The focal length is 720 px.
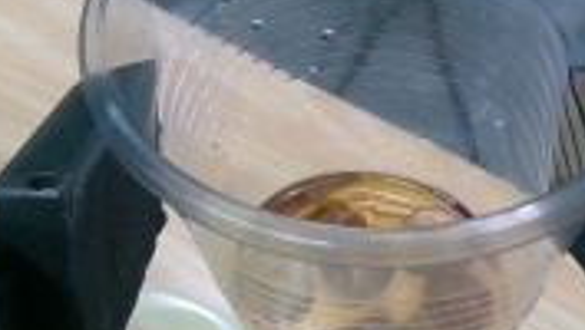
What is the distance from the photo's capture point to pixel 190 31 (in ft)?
0.332

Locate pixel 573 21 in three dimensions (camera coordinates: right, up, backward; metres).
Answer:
(0.037, 0.019, -0.093)

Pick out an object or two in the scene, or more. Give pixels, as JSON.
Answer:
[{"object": "clear plastic cup", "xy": [388, 136]}]

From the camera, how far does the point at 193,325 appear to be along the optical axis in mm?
206

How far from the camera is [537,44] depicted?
0.104m

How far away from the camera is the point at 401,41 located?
0.127 meters

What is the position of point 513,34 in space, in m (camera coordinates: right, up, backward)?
(0.034, 0.020, -0.109)

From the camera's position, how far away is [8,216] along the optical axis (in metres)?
0.069

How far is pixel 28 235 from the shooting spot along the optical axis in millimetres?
70

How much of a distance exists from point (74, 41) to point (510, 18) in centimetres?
44.7

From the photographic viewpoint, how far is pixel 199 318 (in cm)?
20.5

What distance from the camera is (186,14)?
0.325 ft
